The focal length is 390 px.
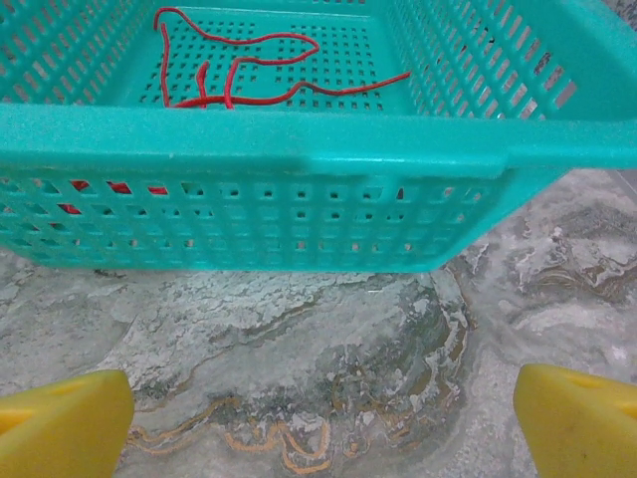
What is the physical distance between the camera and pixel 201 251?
0.155 meters

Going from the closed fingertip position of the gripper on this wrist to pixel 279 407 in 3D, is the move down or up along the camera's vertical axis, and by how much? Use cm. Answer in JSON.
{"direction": "down", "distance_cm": 2.8}

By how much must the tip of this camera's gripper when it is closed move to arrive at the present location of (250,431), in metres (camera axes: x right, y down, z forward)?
(-0.026, 0.035, 0.047)

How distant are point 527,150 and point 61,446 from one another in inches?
4.24

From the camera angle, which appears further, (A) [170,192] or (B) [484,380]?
(B) [484,380]

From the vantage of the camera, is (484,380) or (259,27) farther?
(259,27)

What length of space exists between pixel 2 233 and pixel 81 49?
0.486 feet

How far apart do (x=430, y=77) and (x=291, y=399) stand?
20.3cm

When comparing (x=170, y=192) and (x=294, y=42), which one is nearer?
(x=170, y=192)

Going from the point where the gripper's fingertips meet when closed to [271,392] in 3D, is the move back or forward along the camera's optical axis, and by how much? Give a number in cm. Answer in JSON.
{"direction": "forward", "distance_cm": 5.6}

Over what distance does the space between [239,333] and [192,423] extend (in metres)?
0.038

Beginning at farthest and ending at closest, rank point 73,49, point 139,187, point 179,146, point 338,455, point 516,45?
point 73,49 > point 516,45 > point 338,455 > point 139,187 > point 179,146

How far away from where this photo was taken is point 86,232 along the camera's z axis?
0.451ft

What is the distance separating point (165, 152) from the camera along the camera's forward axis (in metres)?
0.076

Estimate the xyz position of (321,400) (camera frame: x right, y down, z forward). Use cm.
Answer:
(0.1, 6.2, 14.9)

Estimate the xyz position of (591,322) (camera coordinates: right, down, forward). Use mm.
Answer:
(125, 38, 177)

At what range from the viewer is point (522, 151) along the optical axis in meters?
0.081

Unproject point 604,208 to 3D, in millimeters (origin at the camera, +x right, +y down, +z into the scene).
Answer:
(167, -18, 226)

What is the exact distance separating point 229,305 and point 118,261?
5.0 centimetres

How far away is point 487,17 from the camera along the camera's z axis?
0.185 meters

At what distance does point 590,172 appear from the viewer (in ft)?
0.809

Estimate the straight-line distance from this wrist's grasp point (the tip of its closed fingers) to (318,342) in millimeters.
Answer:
71

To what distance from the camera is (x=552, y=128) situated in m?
0.084

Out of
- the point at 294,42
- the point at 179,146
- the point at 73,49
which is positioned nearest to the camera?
the point at 179,146

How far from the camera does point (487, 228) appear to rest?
0.462 feet

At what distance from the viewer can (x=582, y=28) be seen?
0.128 metres

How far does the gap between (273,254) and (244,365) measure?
1.82 inches
